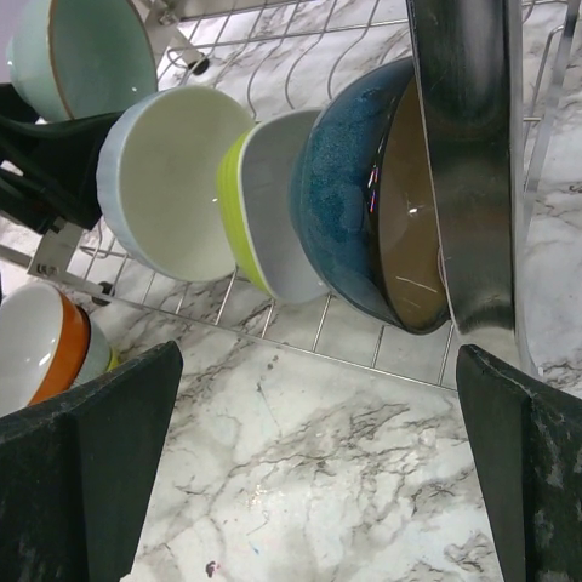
Prompt: How far forward is the cream bowl at column 164, row 150, measured from the fingertips along where the gripper points? Tell me briefly.
Response: Estimated 163 millimetres.

Prompt: Please check if the fingers are aligned to the cream bowl at column 164, row 150 within 50 millimetres.
Response: No

